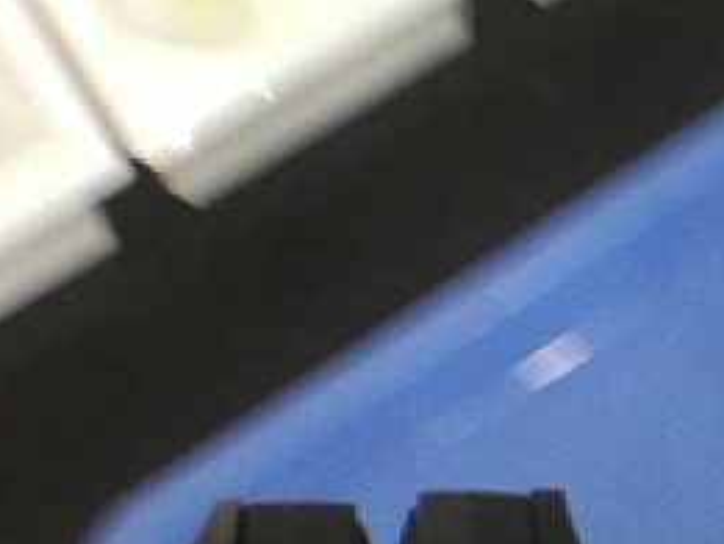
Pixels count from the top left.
From the lens, the spot at (x=381, y=251) is about 48.4 centimeters away.
The estimated depth of the spot at (x=6, y=223) from the camera is 43.5 centimeters.
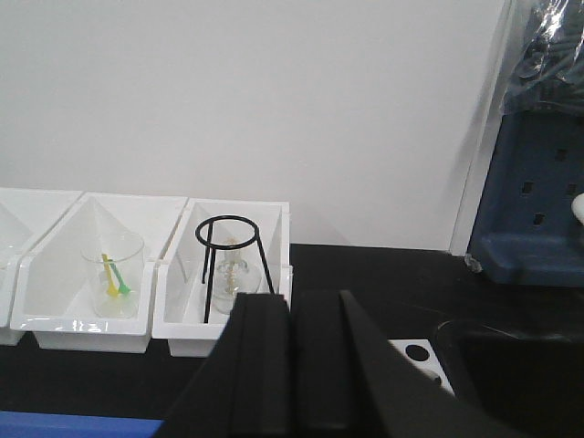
From the lens, the spot at (x=526, y=310) is about 66.9 centimeters away.
The estimated depth of the spot at (x=98, y=28) from the camera is 63.8 centimeters.
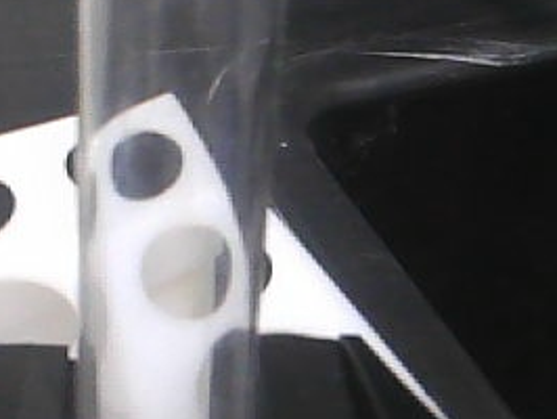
From the lens, the spot at (x=424, y=13) is about 43.5 centimeters away.
The estimated depth of the spot at (x=411, y=97) from the camera is 39.3 centimeters.
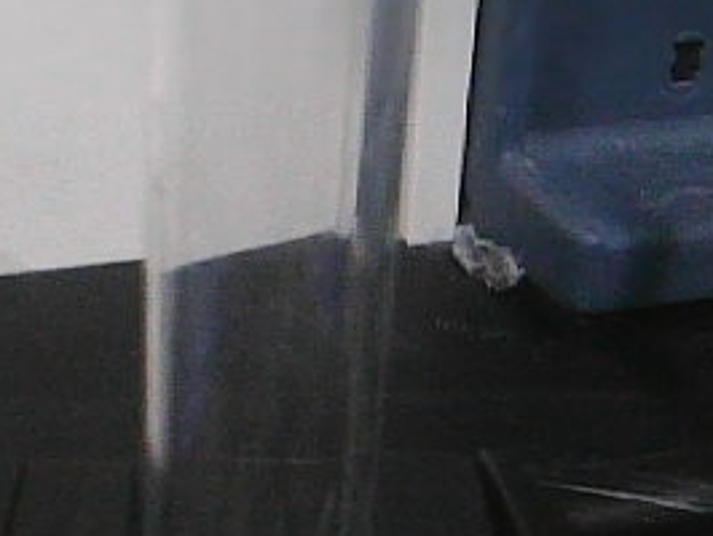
From the lens, the spot at (x=604, y=113) is about 59.9 centimeters away.
The estimated depth of the spot at (x=328, y=306) from the camera is 9.1 centimeters.
